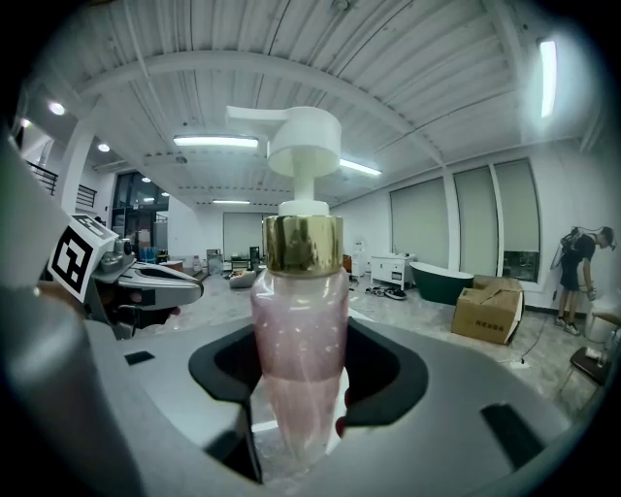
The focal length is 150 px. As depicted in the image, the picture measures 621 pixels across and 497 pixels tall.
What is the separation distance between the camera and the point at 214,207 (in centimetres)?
557.5

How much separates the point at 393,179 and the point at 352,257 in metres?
2.779

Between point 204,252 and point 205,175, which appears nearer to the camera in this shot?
point 205,175

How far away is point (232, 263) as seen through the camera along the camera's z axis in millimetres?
5760

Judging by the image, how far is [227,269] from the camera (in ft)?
18.812

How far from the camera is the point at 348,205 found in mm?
5344

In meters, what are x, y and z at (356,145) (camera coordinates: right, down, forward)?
(0.854, -1.857, 2.336)

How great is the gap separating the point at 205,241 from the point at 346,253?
5.866 meters

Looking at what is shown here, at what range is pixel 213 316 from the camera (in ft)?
6.842

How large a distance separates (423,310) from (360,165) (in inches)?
112.12

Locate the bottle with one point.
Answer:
(296, 349)

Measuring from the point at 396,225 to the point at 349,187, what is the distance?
189.5 centimetres

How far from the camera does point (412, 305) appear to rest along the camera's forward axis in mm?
2279

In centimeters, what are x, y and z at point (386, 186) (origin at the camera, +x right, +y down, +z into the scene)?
(222.6, -171.1, 383.1)

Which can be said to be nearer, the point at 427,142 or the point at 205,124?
the point at 205,124

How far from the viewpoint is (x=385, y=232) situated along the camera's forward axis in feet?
13.071

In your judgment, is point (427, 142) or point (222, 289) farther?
point (222, 289)

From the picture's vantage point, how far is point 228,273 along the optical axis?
18.059 feet
